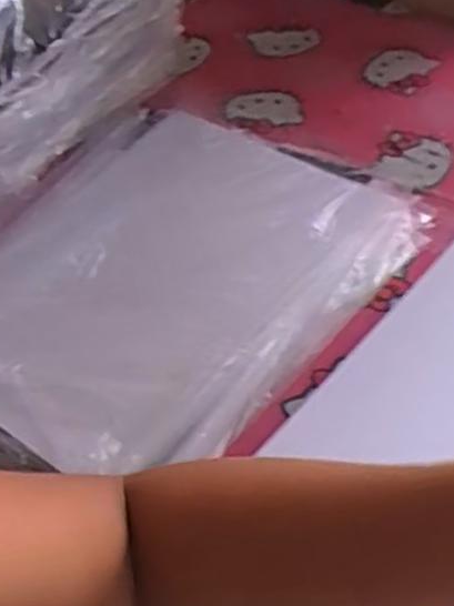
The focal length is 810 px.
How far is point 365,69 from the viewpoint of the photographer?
92.4 cm

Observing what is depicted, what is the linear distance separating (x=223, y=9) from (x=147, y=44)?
10.92 inches

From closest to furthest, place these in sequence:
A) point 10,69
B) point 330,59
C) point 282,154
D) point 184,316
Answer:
point 184,316
point 10,69
point 282,154
point 330,59

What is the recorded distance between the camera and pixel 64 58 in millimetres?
753

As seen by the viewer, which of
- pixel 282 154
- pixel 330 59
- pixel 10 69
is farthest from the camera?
pixel 330 59

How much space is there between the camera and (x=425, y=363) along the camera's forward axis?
1.955 feet

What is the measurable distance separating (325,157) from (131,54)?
21.4 centimetres

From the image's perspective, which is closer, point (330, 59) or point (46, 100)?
point (46, 100)

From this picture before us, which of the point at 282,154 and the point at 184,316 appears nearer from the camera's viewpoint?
the point at 184,316

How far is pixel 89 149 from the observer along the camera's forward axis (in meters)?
0.827

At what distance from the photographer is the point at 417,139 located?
32.84 inches

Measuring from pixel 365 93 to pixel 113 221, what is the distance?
1.078 ft

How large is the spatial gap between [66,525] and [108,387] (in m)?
0.299

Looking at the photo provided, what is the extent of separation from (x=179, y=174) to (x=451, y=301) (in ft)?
1.024

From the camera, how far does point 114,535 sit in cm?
33.8

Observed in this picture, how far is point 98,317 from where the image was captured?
0.651 meters

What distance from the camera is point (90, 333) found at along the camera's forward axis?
25.19 inches

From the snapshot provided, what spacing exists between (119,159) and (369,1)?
0.418 metres

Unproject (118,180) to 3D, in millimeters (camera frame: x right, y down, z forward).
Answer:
(-106, -118, 791)

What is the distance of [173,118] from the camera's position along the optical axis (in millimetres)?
858

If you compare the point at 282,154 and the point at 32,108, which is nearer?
the point at 32,108

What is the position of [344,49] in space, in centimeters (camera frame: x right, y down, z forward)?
(13.5, -29.1, 96.0)

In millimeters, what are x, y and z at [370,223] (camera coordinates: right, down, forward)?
(126, -69, 719)
